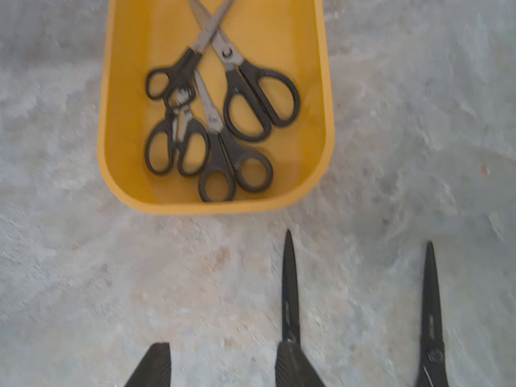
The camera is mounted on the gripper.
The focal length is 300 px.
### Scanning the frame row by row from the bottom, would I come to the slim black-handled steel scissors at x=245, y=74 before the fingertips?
No.

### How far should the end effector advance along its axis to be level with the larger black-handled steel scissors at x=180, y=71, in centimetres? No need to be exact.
Approximately 25 centimetres.

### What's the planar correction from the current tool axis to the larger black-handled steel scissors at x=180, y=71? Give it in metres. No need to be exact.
To line the gripper up with the larger black-handled steel scissors at x=180, y=71 in its own frame, it should move 0.04 metres left and 0.05 metres up.

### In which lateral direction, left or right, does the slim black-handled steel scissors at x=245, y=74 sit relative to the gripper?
My answer: right.

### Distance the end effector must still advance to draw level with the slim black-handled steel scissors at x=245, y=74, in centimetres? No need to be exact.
Approximately 23 centimetres.

